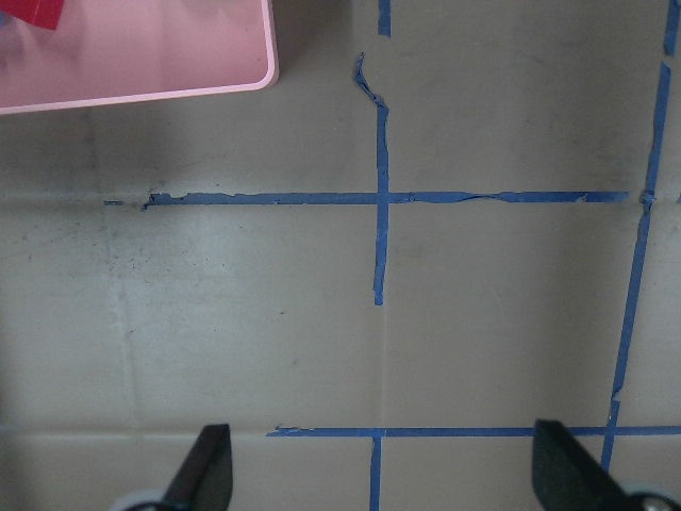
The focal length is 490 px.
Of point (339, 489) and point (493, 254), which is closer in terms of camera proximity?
point (493, 254)

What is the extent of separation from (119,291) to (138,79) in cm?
19.2

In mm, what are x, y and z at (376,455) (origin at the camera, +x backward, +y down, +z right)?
(-510, 206, 34)

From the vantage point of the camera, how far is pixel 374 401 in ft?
1.62

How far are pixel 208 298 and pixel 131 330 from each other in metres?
0.08

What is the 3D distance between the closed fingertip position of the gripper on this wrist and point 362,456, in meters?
0.38

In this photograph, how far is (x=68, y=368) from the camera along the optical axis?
1.594 feet

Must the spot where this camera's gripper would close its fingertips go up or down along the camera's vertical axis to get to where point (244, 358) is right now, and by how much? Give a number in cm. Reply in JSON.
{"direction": "down", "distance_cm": 4.2}

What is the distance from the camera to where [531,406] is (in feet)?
1.62

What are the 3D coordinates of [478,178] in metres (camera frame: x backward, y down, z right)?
(-0.438, -0.068, 0.120)

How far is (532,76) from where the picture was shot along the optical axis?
416mm

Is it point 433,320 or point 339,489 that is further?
point 339,489

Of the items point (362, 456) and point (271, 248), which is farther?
point (362, 456)

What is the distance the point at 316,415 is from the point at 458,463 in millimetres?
156

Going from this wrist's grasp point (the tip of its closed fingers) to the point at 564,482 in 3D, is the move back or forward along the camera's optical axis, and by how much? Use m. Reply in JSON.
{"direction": "back", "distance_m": 0.037}

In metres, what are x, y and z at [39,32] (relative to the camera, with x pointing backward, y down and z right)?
(-0.405, -0.184, -0.250)

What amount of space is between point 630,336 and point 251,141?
40.1 centimetres

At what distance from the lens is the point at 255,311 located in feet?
1.54

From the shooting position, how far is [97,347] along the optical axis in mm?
480

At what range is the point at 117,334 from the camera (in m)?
0.48

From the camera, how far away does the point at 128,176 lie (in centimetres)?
43.8

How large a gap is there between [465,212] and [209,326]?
0.862 ft

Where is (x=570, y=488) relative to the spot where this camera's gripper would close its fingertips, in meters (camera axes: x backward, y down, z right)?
(0.040, -0.001, 0.044)

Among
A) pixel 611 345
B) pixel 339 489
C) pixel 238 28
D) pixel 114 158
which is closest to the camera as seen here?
pixel 238 28

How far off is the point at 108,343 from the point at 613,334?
0.49 metres

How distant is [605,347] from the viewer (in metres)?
0.48

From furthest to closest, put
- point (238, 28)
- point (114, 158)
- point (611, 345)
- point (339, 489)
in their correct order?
point (339, 489) > point (611, 345) > point (114, 158) > point (238, 28)
